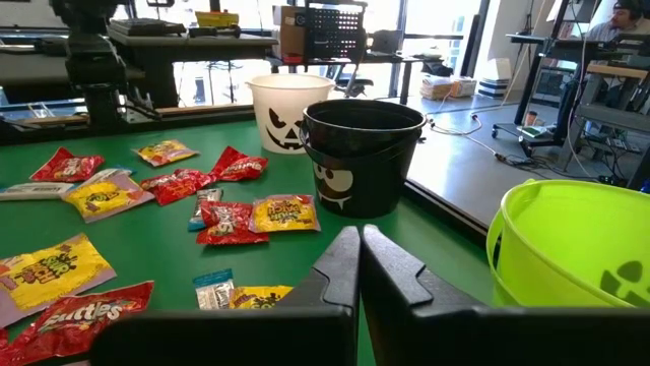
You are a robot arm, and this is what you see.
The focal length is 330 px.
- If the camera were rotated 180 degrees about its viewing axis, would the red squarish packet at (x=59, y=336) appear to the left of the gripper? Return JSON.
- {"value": "no"}
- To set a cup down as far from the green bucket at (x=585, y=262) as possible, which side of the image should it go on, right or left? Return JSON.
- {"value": "left"}
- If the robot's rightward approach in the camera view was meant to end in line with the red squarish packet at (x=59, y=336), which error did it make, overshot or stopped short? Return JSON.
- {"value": "overshot"}
